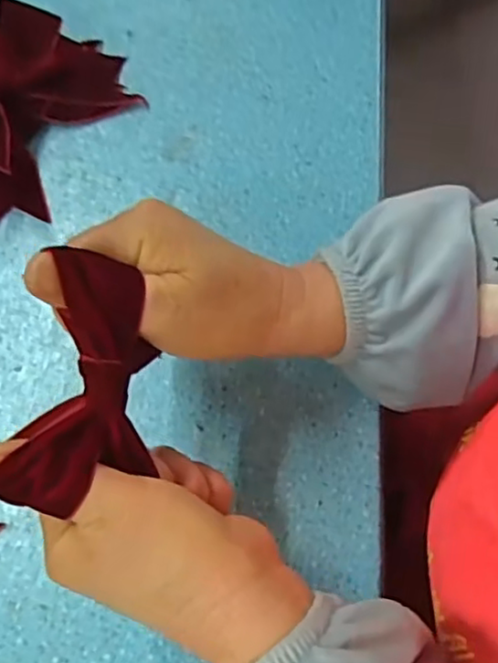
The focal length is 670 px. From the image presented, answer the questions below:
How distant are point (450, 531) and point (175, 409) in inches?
6.00

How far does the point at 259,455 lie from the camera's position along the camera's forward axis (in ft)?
1.122

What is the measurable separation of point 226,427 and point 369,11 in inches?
11.69

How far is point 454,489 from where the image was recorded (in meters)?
0.276

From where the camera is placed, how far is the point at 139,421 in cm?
35.4

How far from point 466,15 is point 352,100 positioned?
1.246 m

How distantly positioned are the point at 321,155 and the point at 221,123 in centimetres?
6.7

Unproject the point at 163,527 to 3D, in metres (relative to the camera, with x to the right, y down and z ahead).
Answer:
(-0.030, 0.070, 0.234)

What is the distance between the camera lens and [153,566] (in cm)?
23.0

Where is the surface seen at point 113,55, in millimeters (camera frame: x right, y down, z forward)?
(-89, -182, 454)

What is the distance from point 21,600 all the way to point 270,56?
0.357 metres

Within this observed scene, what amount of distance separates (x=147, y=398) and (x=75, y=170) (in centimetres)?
15.9

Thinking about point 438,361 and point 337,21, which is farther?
point 337,21

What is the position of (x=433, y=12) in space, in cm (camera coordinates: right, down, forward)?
(40.4, -69.3, 147.6)

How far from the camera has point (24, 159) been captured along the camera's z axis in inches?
16.37

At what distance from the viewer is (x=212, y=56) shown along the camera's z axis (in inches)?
17.67

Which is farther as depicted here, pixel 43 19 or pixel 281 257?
pixel 43 19

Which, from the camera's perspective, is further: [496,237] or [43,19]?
[43,19]

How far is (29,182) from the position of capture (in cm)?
41.0

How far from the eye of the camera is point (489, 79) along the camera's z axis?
1.500 metres

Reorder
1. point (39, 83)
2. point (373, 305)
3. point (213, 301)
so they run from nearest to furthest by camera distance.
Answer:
1. point (213, 301)
2. point (373, 305)
3. point (39, 83)

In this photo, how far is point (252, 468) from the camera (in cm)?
33.9

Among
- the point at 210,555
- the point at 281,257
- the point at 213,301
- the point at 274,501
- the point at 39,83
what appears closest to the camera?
the point at 210,555
